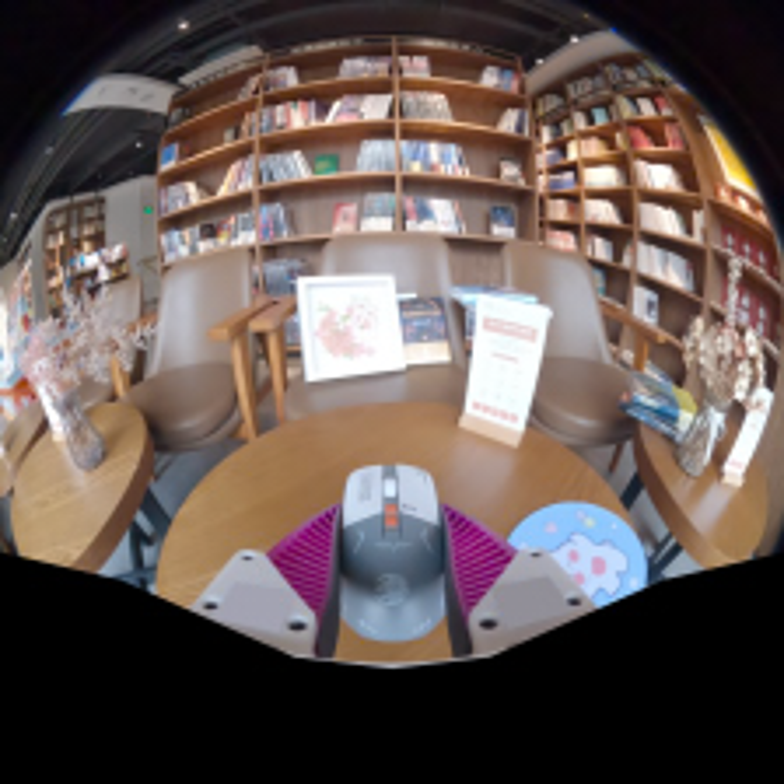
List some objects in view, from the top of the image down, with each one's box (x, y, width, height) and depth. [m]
1. book: [312, 154, 28, 21]; 1.518 m
2. book: [500, 158, 25, 28]; 1.455 m
3. book: [332, 203, 25, 31]; 1.744 m
4. book: [490, 206, 24, 32]; 1.659 m
5. brown leather chair: [284, 234, 185, 186]; 0.960 m
6. brown leather chair: [504, 242, 130, 206]; 0.815 m
7. brown leather chair: [122, 248, 137, 204]; 0.778 m
8. white framed picture: [298, 276, 108, 106]; 0.844 m
9. white sign with wooden base: [458, 294, 95, 154]; 0.399 m
10. book: [399, 298, 53, 66]; 0.918 m
11. blue round mouse pad: [508, 500, 140, 106]; 0.259 m

